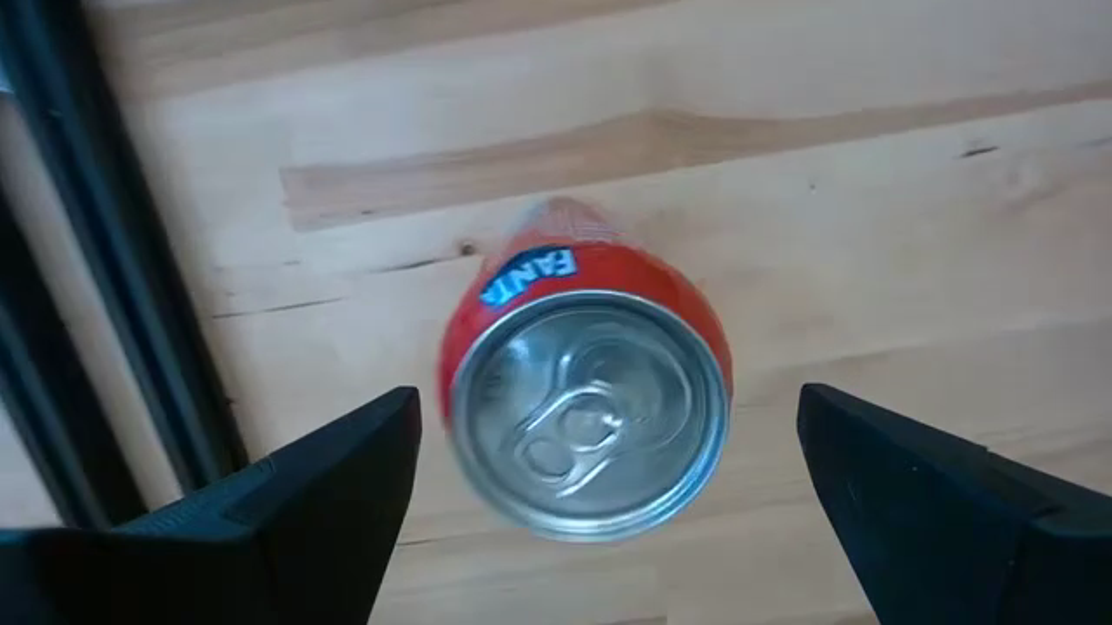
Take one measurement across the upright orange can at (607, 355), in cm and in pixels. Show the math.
True size: about 6.0 cm
Endpoints: (495, 508), (673, 268)
Size in pixels = sqrt((673 - 495)^2 + (508 - 268)^2) = 299 px
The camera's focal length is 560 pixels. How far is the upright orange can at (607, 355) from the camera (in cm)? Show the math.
Distance = focal length * true size / size in pixels = 560 * 6.0 / 299 = 11.2 cm
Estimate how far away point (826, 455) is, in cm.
9.6
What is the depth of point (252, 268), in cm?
22.4
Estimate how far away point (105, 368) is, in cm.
23.1
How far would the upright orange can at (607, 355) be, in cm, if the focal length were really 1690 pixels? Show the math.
Distance = focal length * true size / size in pixels = 1690 * 6.0 / 299 = 33.9 cm
